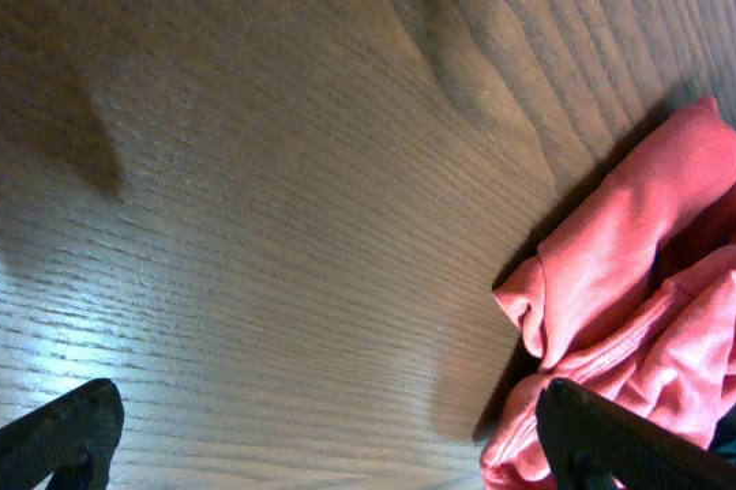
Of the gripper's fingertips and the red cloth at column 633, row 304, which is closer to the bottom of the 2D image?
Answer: the gripper's fingertips
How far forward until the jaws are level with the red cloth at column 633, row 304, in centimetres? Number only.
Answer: 11.6
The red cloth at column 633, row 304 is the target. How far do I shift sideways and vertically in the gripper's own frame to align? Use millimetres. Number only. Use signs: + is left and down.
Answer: (-153, 52)
